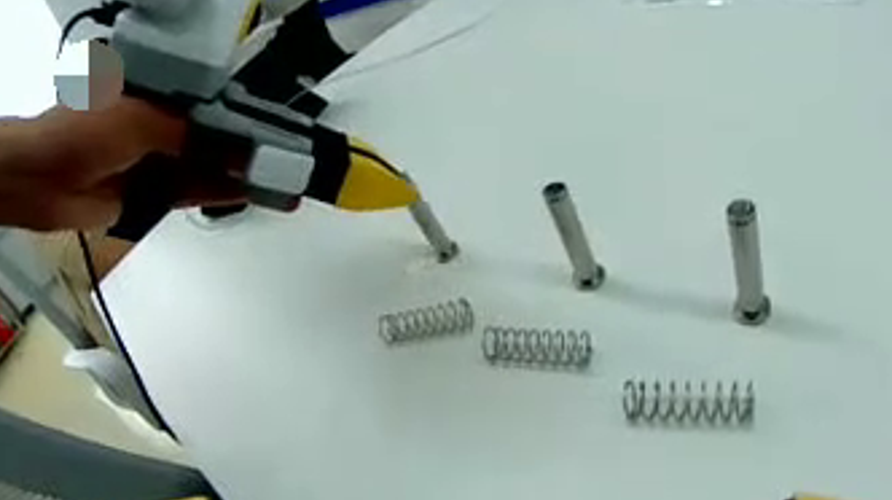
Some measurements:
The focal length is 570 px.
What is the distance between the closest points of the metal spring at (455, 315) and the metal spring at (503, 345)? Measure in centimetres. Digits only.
2

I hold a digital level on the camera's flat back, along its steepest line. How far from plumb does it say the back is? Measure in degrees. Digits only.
33

